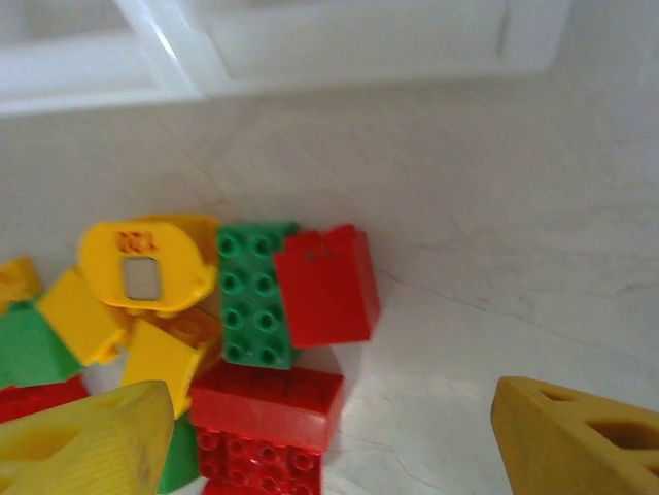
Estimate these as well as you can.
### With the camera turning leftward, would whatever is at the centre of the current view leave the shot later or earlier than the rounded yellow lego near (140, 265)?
earlier

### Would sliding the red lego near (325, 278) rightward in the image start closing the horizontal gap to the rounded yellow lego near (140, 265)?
no

